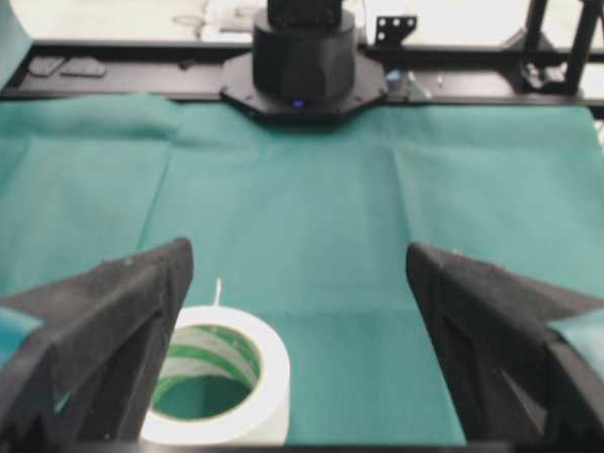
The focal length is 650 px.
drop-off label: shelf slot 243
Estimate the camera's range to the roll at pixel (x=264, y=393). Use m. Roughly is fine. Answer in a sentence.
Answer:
Judging by eye, the roll at pixel (x=264, y=393) is 0.38 m from the camera.
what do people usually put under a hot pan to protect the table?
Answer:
a trivet
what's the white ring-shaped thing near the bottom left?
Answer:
it looks like a roll of white tape.
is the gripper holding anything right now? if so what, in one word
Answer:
nothing
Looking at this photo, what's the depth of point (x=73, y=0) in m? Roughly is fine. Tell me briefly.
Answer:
The picture puts point (x=73, y=0) at a depth of 2.67 m.
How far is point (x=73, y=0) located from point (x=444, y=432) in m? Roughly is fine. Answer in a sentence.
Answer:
The actual distance between point (x=73, y=0) and point (x=444, y=432) is close to 2.71 m.
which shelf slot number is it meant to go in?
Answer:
it's meant to go in shelf slot 243.
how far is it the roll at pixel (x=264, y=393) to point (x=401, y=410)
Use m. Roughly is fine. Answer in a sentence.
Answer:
The estimated distance from point (x=401, y=410) to the roll at pixel (x=264, y=393) is 0.09 m.
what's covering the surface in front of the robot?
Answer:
it's covered with a creased green cloth.
